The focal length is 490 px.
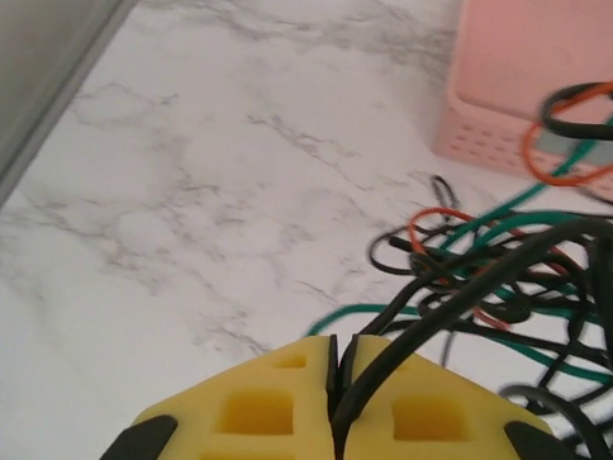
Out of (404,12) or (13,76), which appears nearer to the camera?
(13,76)

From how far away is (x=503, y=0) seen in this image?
1.467 ft

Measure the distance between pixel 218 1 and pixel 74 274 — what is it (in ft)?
0.88

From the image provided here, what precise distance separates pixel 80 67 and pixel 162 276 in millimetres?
205

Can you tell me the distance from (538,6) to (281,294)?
0.36 metres

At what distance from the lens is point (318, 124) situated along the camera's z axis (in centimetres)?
40.6

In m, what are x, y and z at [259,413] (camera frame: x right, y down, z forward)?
(-0.007, 0.027, 0.074)

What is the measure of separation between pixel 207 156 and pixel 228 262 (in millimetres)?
90

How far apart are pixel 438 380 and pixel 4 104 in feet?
1.47

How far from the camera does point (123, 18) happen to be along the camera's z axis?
1.453 ft

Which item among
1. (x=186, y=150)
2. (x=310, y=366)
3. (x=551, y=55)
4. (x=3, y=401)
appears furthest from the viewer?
(x=551, y=55)

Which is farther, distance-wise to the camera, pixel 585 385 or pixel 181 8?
pixel 181 8

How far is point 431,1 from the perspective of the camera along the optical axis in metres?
0.45

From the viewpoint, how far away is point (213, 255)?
14.50 inches

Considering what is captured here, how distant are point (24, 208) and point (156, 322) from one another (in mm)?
137

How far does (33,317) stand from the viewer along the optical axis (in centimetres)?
35.3

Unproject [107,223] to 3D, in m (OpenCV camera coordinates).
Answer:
(-0.148, -0.005, 0.376)

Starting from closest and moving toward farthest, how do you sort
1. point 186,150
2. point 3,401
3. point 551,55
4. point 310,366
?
point 310,366
point 3,401
point 186,150
point 551,55

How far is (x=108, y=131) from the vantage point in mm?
403

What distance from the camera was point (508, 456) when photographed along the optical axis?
57 mm

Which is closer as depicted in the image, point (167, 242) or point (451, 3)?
point (167, 242)

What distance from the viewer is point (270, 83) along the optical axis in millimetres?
419

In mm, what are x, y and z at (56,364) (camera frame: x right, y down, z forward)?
(-167, 90, 342)
